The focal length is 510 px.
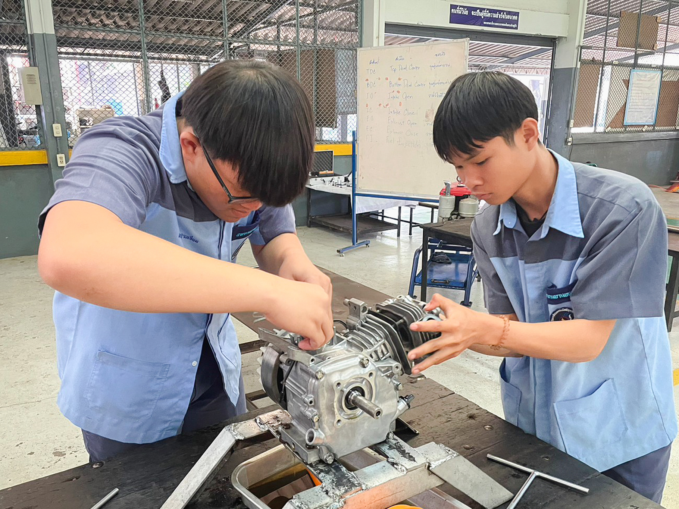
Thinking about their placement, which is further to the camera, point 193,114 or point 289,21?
point 289,21

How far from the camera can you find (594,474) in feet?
3.43

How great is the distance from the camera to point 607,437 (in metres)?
1.14

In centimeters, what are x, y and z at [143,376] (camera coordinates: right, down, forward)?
(-39, 24, 101)

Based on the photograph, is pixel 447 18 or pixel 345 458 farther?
pixel 447 18

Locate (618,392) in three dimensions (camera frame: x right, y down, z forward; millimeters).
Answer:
(606, 299, 1135)

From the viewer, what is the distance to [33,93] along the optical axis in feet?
15.1

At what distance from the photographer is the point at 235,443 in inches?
38.2

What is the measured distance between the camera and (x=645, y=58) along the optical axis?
28.1ft

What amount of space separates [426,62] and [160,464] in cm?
396

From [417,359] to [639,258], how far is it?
18.6 inches

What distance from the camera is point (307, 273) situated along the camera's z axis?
116cm

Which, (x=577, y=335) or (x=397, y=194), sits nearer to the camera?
(x=577, y=335)

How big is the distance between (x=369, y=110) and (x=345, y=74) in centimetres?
182

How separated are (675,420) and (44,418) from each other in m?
2.56

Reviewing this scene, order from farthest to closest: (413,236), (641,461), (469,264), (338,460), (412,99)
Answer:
(413,236) > (412,99) > (469,264) > (641,461) > (338,460)

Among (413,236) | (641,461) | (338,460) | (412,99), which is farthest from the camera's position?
(413,236)

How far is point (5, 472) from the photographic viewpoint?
2064 millimetres

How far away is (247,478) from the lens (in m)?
1.04

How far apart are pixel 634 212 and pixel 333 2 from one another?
5.86 m

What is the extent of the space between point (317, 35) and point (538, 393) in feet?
18.4

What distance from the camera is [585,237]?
108cm

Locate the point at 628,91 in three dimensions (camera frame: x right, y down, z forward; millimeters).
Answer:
(4651, -2633, 8421)
